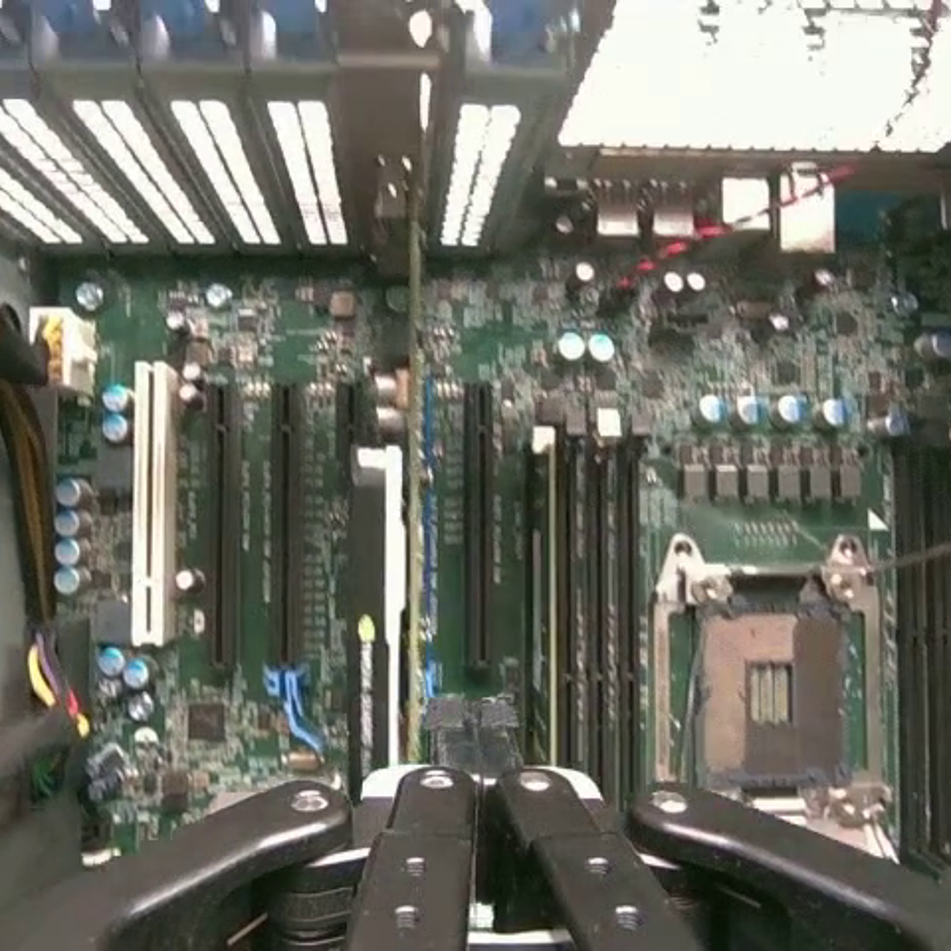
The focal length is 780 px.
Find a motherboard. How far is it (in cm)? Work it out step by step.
Location: (652, 470)
Edges: (63, 548), (929, 536)
Size in pixels = sqrt((929 - 63)^2 + (548 - 536)^2) = 866 px
Physical size ≈ 28.1 cm
Depth = focal length * physical size / size in pixels = 780 * 28.1 / 866 = 25.3 cm
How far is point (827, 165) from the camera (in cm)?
23.1
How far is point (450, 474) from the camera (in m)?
0.25
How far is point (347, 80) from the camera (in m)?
0.15
